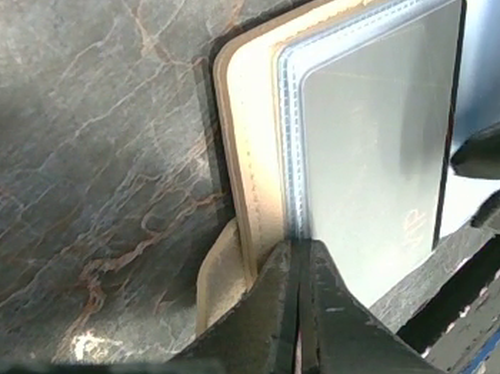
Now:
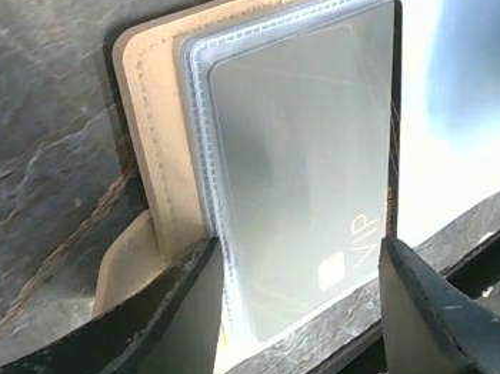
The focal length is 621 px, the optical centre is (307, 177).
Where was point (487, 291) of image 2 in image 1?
[464, 312]
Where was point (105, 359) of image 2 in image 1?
on the gripper
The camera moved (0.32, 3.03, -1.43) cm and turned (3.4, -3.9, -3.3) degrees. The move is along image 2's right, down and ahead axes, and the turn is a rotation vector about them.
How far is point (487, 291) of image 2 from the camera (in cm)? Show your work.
In image 1: (464, 312)
Lens distortion: small
Corrected for the turn = (464, 312) rotated by (-3.4, 3.9, 3.3) degrees = (503, 365)
Disparity in y = 365 - 291 = 74 px
Pixels from centre = 365 - 177 = 188 px
Depth = (focal length * move down - pixels from centre * move ahead) / disparity = (621 * 3.03 - 188 * (-1.43)) / 74 = (1881.63 - (-268.84)) / 74 = 2150.47 / 74 = 29.1 cm
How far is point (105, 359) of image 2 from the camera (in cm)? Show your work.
In image 1: it moves with the camera, so can't triangulate
Depth: about 8.1 cm
